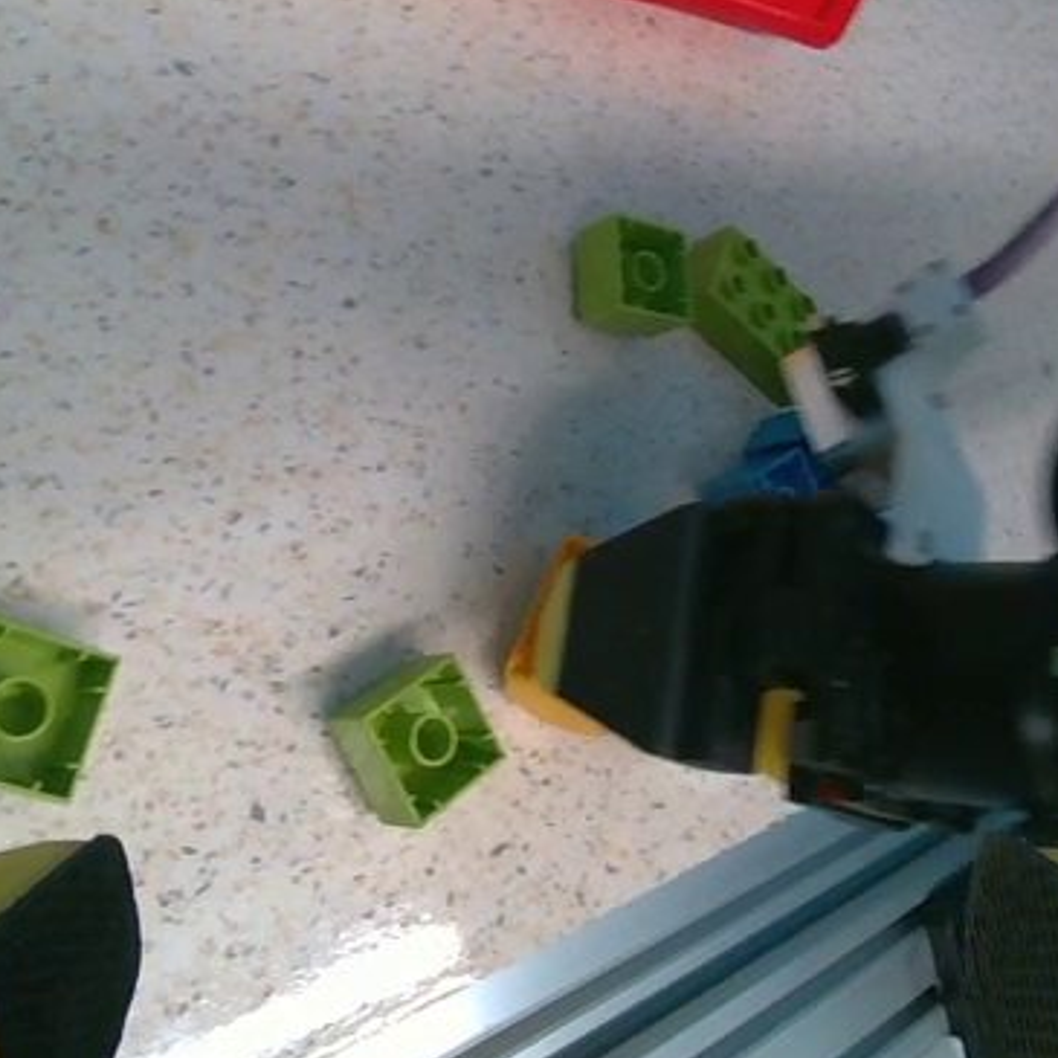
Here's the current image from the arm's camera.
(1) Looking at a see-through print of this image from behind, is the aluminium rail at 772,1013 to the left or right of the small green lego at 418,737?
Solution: left
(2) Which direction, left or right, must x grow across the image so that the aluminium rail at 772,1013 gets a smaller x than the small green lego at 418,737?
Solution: left
